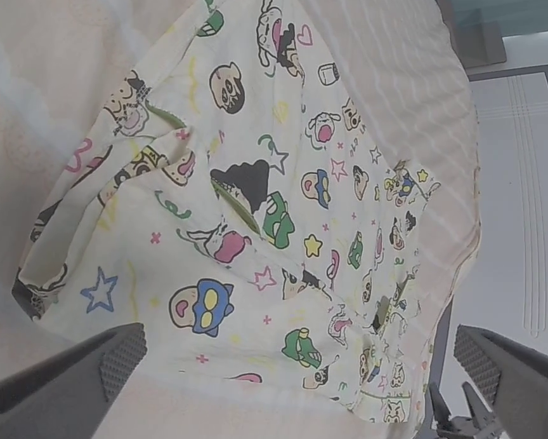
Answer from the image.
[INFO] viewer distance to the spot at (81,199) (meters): 0.148
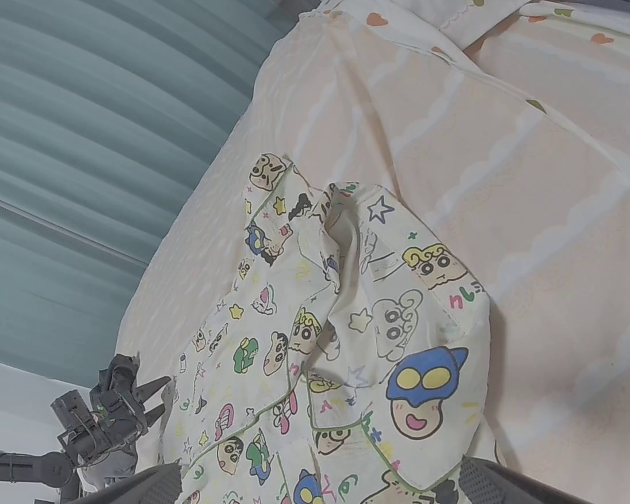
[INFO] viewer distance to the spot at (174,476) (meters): 0.073
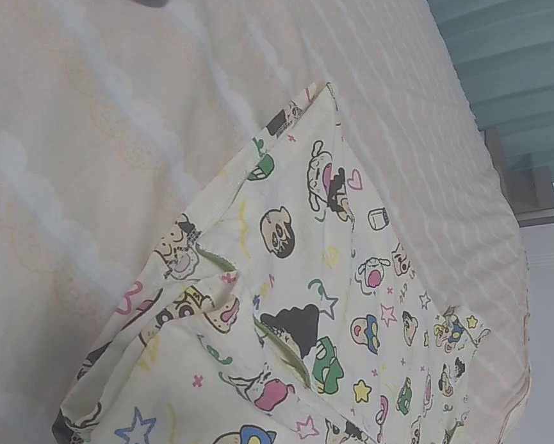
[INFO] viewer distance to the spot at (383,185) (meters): 0.413
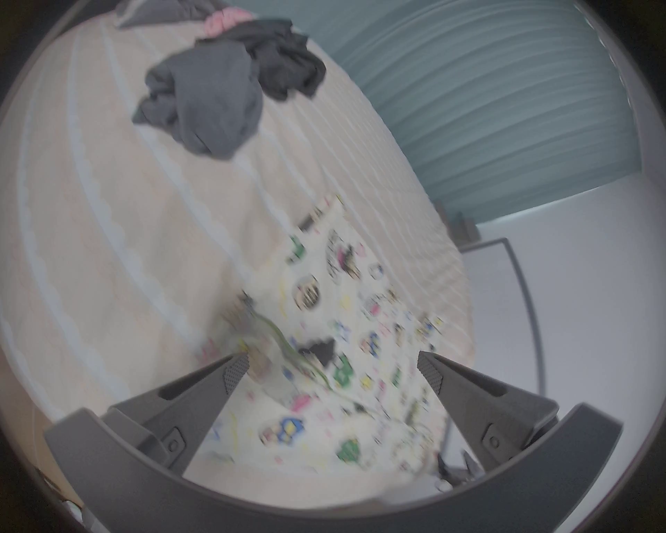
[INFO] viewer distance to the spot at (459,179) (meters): 1.182
